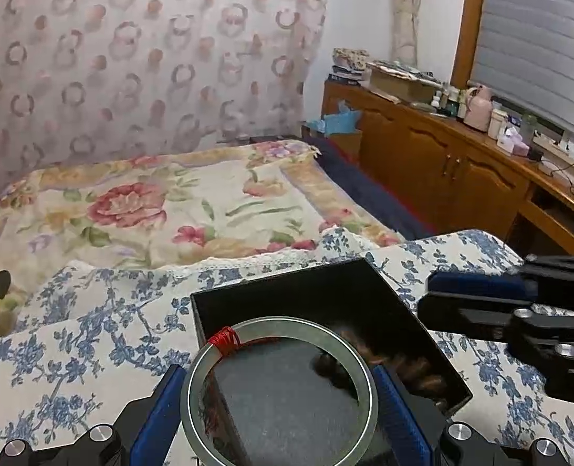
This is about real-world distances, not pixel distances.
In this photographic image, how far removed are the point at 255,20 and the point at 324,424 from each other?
2.074 metres

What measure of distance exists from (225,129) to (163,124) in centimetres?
40.1

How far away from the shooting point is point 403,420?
7.7 centimetres

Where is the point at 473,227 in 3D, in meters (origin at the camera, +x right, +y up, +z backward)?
(0.847, 0.054, -1.303)

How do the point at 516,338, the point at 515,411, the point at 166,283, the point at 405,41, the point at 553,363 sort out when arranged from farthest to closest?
the point at 405,41, the point at 166,283, the point at 515,411, the point at 516,338, the point at 553,363

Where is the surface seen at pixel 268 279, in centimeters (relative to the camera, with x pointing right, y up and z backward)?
(-1.2, -3.0, -20.4)

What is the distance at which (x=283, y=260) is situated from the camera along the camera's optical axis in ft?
2.305

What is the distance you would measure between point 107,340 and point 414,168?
1635mm

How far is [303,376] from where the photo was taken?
163 millimetres

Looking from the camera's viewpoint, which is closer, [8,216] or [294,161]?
[8,216]

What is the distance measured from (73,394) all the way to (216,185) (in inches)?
36.97

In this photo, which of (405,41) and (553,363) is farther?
(405,41)

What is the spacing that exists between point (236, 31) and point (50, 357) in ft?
6.482

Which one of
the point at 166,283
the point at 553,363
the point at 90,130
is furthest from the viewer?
the point at 90,130

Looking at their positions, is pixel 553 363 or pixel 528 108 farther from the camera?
pixel 528 108

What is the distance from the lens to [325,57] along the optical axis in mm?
2014

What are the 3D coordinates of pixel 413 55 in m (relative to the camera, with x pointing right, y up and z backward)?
(0.812, 1.197, -1.783)

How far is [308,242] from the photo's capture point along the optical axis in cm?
76.1

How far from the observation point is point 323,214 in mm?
949

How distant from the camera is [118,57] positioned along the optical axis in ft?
4.727

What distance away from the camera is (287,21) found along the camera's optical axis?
1.713 metres

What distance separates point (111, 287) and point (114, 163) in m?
0.816

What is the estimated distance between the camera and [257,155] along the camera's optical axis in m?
1.288
